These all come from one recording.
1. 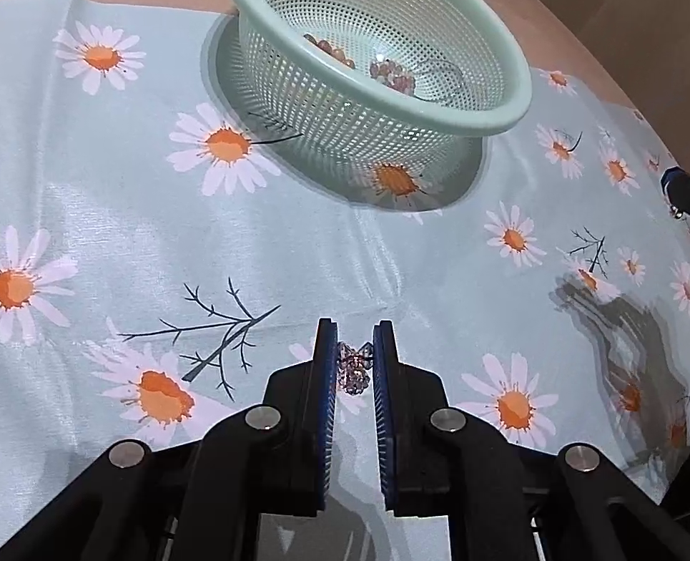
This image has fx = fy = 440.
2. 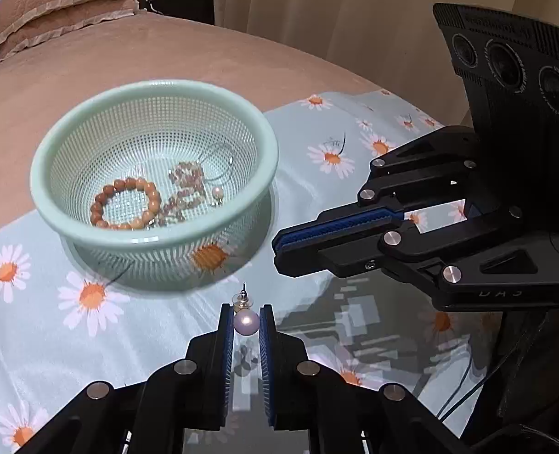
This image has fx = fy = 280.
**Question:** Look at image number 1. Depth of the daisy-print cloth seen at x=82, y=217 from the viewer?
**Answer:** about 16.8 centimeters

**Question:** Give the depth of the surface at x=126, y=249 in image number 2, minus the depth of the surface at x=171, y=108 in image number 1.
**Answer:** -6.7 centimeters

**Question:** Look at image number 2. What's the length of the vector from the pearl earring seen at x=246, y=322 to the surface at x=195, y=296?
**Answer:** about 10.7 centimeters

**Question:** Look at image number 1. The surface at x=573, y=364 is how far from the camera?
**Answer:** about 25.7 centimeters

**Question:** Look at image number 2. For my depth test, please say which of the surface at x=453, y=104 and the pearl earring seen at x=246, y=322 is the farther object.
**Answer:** the surface at x=453, y=104

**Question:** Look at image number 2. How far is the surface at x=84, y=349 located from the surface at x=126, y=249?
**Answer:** about 9.3 centimeters

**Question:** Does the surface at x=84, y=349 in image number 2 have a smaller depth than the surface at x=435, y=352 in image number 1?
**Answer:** yes

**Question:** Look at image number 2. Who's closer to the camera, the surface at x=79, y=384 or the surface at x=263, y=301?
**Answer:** the surface at x=79, y=384

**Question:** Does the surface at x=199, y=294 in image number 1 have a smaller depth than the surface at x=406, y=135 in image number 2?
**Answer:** yes

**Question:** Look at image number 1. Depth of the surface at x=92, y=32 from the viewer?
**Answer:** about 20.3 centimeters

